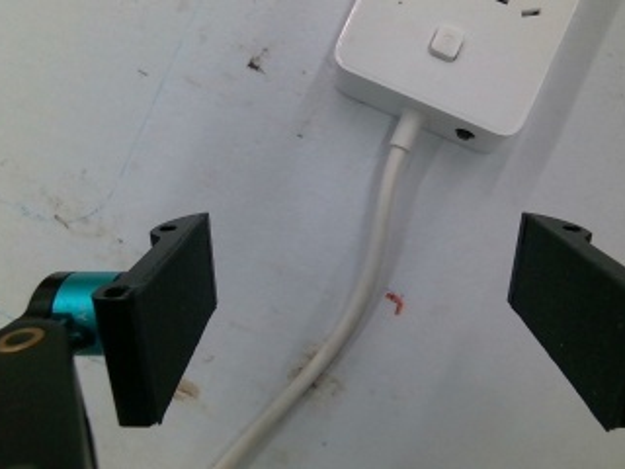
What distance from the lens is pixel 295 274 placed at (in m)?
0.208

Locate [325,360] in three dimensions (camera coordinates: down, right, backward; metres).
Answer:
(0.060, 0.006, -0.202)

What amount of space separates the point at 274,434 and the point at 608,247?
18.4cm

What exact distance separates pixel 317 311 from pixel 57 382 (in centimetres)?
15.5

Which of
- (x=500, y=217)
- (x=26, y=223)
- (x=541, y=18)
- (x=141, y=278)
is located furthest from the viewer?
(x=26, y=223)

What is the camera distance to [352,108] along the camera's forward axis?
0.208 meters

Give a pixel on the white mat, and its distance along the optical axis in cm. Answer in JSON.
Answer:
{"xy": [59, 118], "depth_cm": 22.2}

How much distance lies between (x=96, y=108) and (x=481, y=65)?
18.7 cm

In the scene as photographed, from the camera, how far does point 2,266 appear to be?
22.2 cm

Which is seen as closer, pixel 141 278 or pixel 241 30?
pixel 141 278

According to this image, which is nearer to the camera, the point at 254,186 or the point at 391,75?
the point at 391,75

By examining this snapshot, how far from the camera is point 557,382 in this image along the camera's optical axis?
19.6 centimetres

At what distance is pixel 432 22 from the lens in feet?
0.580

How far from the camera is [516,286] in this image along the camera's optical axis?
0.118 metres

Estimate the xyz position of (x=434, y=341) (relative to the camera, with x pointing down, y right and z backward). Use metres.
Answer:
(0.051, 0.059, -0.201)

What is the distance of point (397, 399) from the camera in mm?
202

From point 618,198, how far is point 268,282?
0.565 ft

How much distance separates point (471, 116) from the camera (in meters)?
0.174
